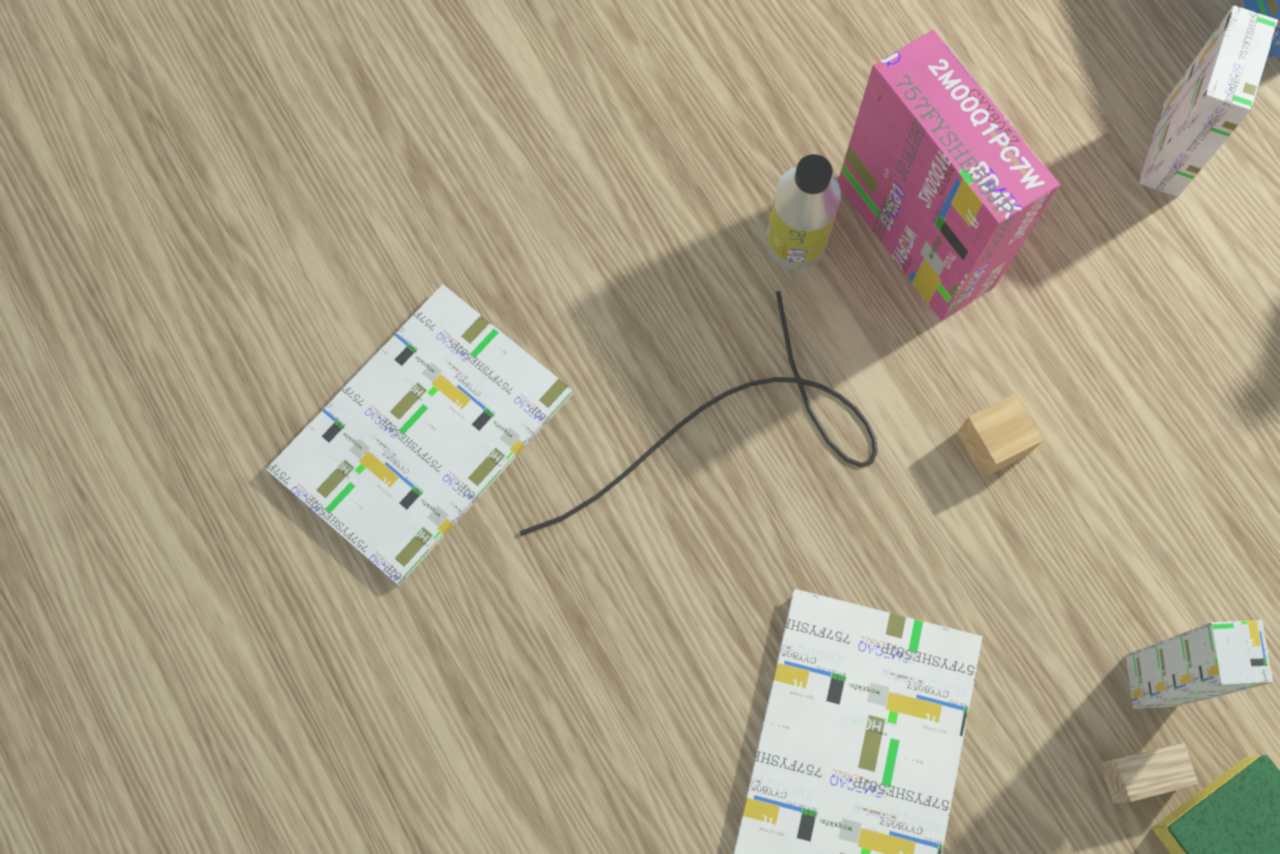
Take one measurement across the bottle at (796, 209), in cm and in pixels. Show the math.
True size ≈ 5.3 cm
Edges: (773, 204), (834, 219)
Apparent size = √((834 - 773)² + (219 - 204)²) = 63 px
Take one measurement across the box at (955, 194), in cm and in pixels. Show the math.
True size ≈ 19.7 cm
Edges: (868, 79), (1008, 263)
Apparent size = √((1008 - 868)² + (263 - 79)²) = 231 px
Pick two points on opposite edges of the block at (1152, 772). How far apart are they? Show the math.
True size ≈ 6.6 cm
Edges: (1107, 784), (1191, 763)
Apparent size = √((1191 - 1107)² + (784 - 763)²) = 87 px
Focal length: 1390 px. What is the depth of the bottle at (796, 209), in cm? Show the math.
Depth = focal length · true size / apparent size = 1390 · 5.3 / 63 = 116.9 cm
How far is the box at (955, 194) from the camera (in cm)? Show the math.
Depth = focal length · true size / apparent size = 1390 · 19.7 / 231 = 118.5 cm
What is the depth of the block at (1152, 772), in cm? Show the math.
Depth = focal length · true size / apparent size = 1390 · 6.6 / 87 = 105.4 cm
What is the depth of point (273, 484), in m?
1.204
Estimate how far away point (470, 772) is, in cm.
113.6
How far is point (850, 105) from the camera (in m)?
1.310
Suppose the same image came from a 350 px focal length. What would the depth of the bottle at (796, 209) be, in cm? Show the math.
Depth = focal length · true size / apparent size = 350 · 5.3 / 63 = 29.4 cm
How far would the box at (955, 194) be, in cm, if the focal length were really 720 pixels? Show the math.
Depth = focal length · true size / apparent size = 720 · 19.7 / 231 = 61.4 cm
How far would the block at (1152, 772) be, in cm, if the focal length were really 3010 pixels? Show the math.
Depth = focal length · true size / apparent size = 3010 · 6.6 / 87 = 228.3 cm
